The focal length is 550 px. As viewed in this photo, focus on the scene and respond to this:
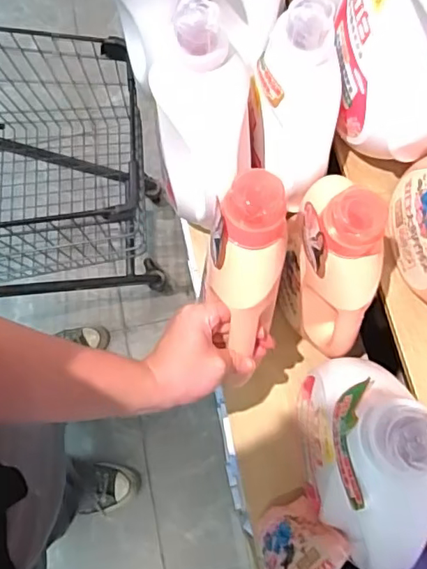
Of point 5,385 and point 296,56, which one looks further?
point 296,56

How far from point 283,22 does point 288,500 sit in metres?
0.57

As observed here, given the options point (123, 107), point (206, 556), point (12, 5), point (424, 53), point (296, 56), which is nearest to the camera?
point (424, 53)

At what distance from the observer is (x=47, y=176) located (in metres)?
1.19

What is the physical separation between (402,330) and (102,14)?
1880 mm

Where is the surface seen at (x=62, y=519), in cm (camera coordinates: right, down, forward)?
(-33.7, 51.4, 128.4)

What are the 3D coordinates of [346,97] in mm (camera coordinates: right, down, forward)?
(154, -219, 628)

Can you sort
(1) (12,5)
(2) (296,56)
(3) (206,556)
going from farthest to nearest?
(1) (12,5), (3) (206,556), (2) (296,56)

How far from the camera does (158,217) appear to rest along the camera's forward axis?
1671mm

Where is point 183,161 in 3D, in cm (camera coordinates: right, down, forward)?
(-3.8, -15.3, 66.7)

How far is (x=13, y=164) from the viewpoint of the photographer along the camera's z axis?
3.945 feet

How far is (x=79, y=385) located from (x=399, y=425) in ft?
0.86

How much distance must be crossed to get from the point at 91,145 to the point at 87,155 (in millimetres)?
41

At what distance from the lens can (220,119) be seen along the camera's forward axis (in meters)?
0.63

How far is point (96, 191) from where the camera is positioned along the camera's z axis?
46.46 inches

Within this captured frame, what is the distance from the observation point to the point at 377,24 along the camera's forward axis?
53.2cm

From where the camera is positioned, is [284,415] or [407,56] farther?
[284,415]

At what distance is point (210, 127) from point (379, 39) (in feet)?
0.68

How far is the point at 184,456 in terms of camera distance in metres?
1.50

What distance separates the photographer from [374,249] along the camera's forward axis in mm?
548

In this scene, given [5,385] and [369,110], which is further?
[369,110]

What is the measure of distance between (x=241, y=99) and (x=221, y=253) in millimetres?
192

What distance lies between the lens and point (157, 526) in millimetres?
1472
